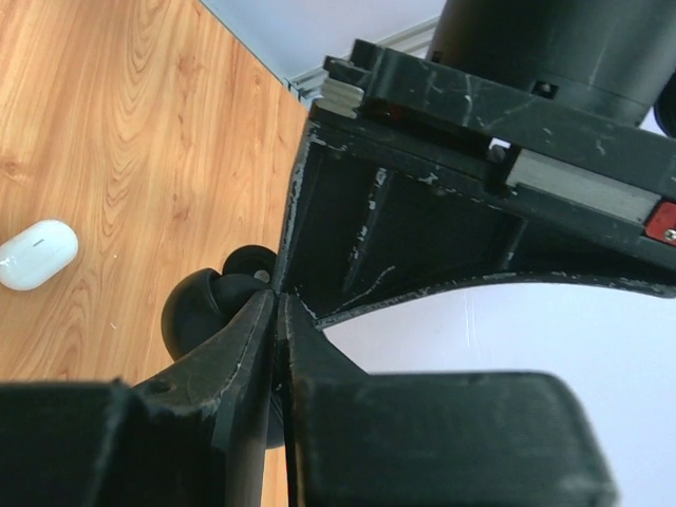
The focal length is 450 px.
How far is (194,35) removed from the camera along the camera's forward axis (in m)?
0.548

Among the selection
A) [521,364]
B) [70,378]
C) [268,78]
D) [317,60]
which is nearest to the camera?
[70,378]

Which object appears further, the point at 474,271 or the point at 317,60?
the point at 317,60

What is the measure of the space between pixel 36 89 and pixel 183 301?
0.341 metres

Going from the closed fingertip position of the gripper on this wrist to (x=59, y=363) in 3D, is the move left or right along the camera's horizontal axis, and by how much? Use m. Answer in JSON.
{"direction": "left", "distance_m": 0.208}

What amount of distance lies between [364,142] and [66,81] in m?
0.396

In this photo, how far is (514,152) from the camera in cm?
10.2

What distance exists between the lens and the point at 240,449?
81mm

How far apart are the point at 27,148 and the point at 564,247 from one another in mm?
398

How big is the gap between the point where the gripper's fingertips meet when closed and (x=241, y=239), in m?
0.437

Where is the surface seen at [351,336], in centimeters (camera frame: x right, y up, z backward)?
(1.6, -11.1, -61.2)

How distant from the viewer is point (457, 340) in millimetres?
545

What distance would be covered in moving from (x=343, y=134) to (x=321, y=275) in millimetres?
50

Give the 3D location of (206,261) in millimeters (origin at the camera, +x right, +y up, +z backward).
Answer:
(-152, -9, -511)

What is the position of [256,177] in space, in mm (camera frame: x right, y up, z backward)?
(-113, 104, -616)

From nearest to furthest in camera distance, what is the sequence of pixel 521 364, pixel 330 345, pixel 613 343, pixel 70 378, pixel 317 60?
1. pixel 330 345
2. pixel 70 378
3. pixel 613 343
4. pixel 521 364
5. pixel 317 60

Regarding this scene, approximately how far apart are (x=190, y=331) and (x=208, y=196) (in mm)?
413

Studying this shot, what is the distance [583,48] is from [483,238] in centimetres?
5.0

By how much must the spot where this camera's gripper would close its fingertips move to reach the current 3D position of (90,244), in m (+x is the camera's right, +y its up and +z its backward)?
(-0.203, 0.025, -0.240)

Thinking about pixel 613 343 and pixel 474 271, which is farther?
pixel 613 343

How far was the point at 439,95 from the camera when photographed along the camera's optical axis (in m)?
0.096

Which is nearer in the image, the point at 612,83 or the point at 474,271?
the point at 612,83

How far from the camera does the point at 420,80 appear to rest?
96 millimetres

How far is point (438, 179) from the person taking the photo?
11.3 cm

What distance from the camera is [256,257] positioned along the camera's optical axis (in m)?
0.159

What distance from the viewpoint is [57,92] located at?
38.0cm

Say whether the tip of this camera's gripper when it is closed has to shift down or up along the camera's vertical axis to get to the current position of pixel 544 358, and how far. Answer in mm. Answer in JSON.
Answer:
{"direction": "down", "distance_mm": 93}
